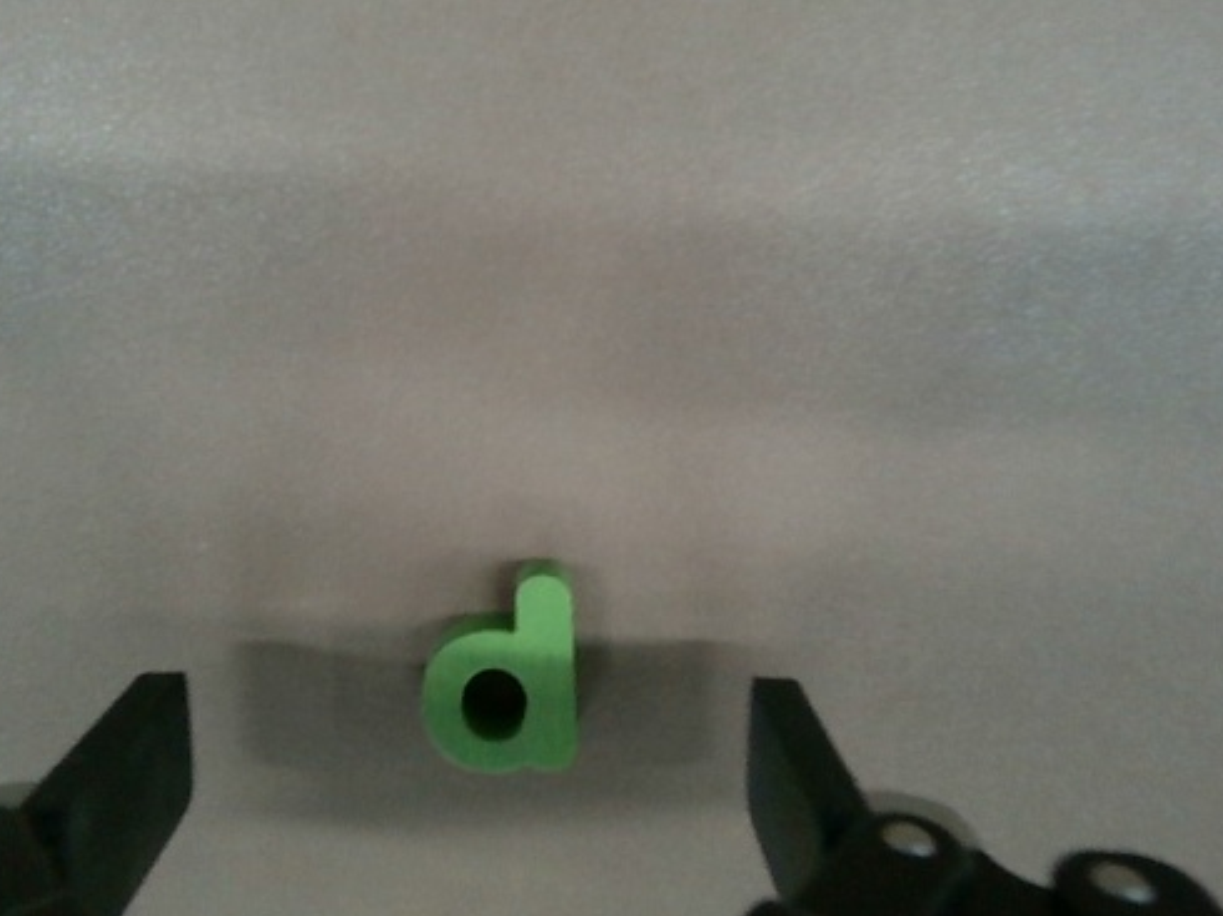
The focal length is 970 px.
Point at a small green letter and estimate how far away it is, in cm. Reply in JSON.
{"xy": [502, 680], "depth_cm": 15.7}
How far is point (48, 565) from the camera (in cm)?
15.7
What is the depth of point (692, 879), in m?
0.161
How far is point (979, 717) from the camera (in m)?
0.156
